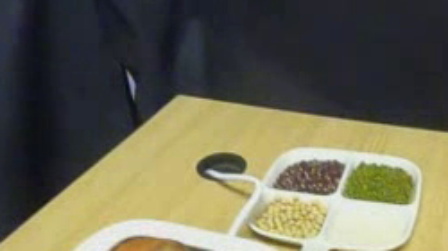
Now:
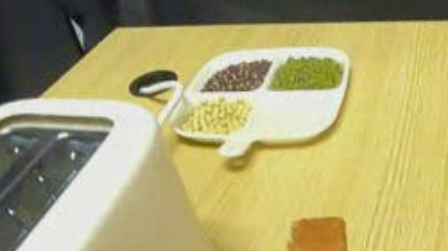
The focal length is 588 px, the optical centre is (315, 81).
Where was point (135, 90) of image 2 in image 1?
[204, 172]
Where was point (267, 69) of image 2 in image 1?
[340, 172]
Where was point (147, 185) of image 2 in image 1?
out of view
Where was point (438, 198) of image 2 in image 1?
out of view
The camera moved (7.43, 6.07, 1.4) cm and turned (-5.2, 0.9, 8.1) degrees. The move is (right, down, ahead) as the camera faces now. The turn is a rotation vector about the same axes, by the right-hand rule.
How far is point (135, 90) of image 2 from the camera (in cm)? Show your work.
Same point in image 1: (204, 172)
Lens distortion: too large to triangulate
Estimated depth: about 60.7 cm
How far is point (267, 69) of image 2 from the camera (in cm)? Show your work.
Same point in image 1: (340, 172)
Lens distortion: too large to triangulate
Estimated depth: about 58.4 cm
